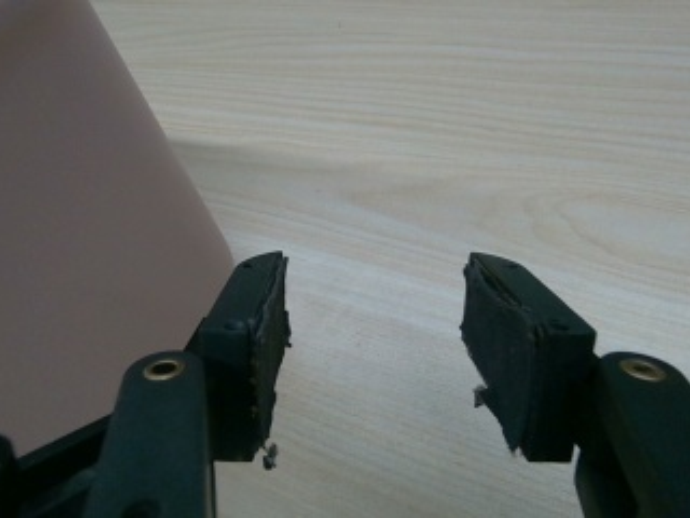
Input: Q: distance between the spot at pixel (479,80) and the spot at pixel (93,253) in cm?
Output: 21
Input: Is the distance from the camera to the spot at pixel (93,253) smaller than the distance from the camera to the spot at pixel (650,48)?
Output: Yes.
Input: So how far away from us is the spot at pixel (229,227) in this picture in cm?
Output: 22
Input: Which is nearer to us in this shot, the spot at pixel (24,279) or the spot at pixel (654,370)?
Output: spot at pixel (654,370)
